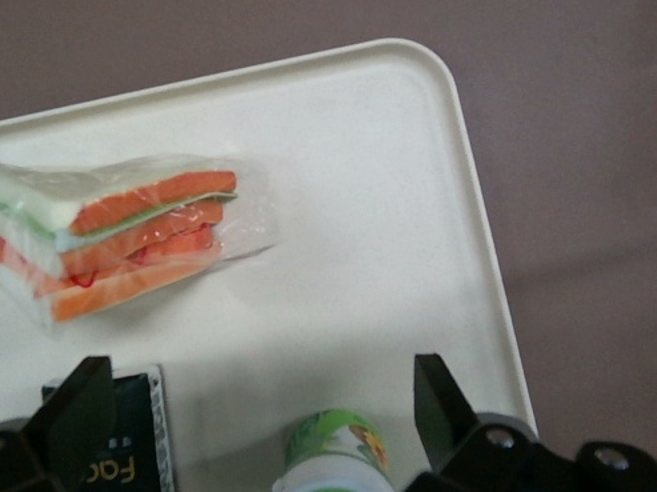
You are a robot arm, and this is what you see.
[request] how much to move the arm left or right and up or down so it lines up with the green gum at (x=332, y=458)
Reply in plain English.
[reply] The alignment correction needed for the green gum at (x=332, y=458) in the gripper frame is 2.2 cm right and 5.7 cm down.
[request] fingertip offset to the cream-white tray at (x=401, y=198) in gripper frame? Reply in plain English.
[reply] My fingers reach the cream-white tray at (x=401, y=198) once I move 6.3 cm right, 3.0 cm up and 12.2 cm forward.
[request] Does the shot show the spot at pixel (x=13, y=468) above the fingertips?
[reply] No.
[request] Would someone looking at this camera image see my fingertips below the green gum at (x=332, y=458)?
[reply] No.
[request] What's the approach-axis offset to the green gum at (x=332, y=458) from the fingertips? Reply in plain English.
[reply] Only counting the approach direction, the green gum at (x=332, y=458) is forward of the fingertip plane by 3.4 cm.
